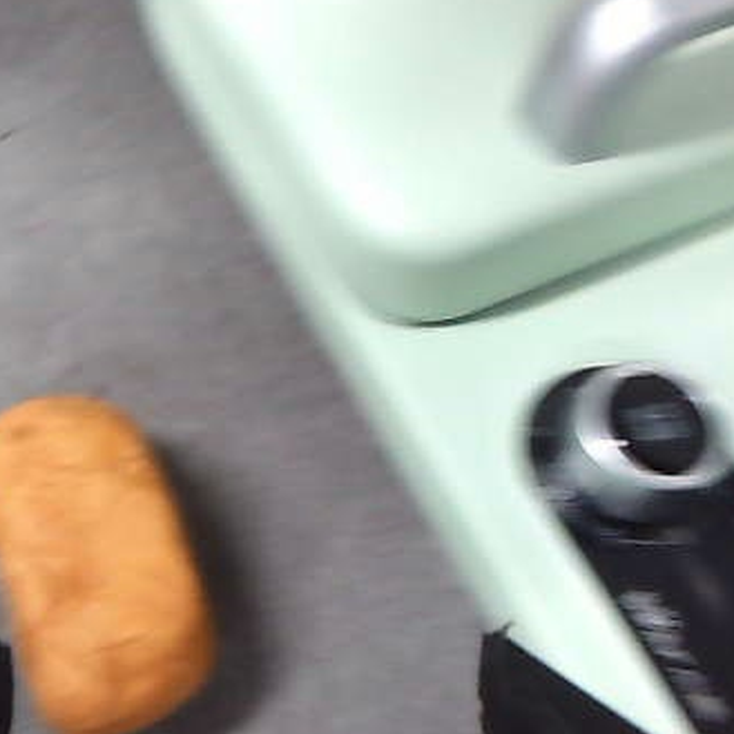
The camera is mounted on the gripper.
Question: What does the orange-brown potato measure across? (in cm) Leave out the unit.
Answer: 4.6

